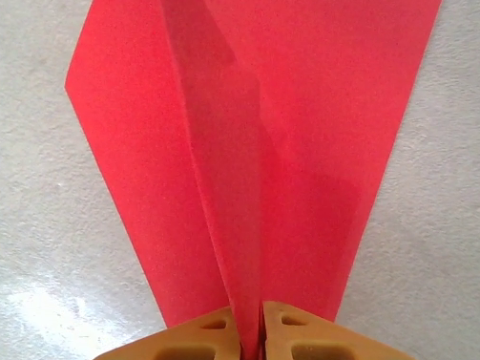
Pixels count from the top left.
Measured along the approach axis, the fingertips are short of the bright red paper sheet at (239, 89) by 3.5 cm.
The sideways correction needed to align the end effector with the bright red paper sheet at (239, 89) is 0.5 cm to the left.
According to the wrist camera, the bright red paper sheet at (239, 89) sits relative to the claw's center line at 4.9 cm up.
